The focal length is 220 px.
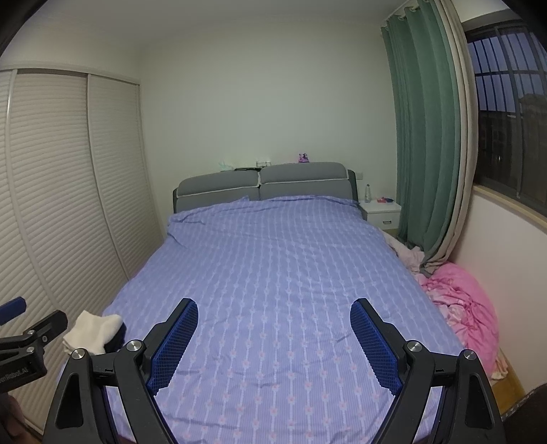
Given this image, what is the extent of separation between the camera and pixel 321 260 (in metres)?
1.174

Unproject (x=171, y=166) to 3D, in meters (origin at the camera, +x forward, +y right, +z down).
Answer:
(2.243, -1.143, -0.645)

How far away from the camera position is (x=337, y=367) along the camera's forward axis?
0.551 m

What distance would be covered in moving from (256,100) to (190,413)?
243.1 centimetres

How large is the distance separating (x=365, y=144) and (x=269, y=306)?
2057 mm

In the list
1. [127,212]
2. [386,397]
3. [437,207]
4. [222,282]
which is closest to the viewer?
[386,397]

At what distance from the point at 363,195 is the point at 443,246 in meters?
1.167

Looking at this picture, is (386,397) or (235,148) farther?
(235,148)

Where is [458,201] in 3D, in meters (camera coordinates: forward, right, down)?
(1.186, 1.354, -0.182)

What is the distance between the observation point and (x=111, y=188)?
169.6 centimetres

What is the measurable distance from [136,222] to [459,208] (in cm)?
304.1

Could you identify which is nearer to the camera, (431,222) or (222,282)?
(222,282)

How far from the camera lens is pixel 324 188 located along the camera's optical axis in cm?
202.5

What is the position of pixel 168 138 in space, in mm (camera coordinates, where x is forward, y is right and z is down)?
(2142, -1159, -953)

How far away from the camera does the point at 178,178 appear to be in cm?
229.1

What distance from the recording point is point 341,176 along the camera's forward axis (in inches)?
81.74

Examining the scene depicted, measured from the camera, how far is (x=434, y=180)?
1.517 meters

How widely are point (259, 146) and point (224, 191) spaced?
61.2cm

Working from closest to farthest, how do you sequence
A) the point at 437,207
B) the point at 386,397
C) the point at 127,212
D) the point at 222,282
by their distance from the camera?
the point at 386,397 < the point at 222,282 < the point at 437,207 < the point at 127,212

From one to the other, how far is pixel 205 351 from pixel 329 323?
1.507 feet

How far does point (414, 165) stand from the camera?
69.52 inches

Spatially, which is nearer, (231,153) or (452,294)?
(452,294)

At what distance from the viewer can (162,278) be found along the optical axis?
1.093 metres
